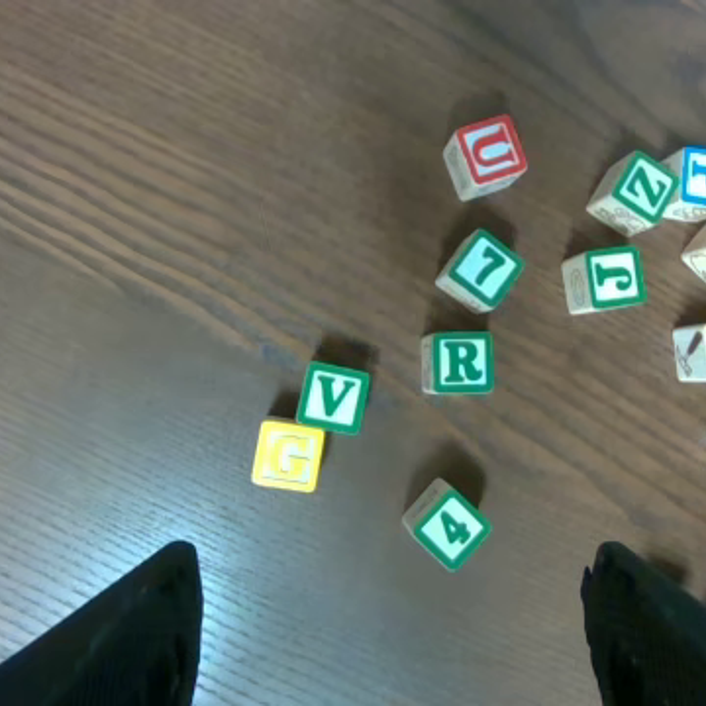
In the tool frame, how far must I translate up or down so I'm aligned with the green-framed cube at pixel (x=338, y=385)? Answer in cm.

In the end effector's frame, the vertical correction needed to align with the green-framed cube at pixel (x=338, y=385) is 7.6 centimeters down.

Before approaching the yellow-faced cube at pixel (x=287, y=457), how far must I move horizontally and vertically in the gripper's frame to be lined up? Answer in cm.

In the end effector's frame, pointing the fingers straight at the yellow-faced cube at pixel (x=287, y=457) calls for a shift of 4.7 centimeters to the left and 10.4 centimeters down.

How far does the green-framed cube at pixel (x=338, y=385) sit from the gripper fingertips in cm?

The gap between the jaw tips and the green-framed cube at pixel (x=338, y=385) is about 21.1 centimeters.

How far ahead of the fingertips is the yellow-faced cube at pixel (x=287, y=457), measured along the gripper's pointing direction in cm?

The forward offset of the yellow-faced cube at pixel (x=287, y=457) from the gripper's fingertips along the gripper's axis is 17.7 centimeters.

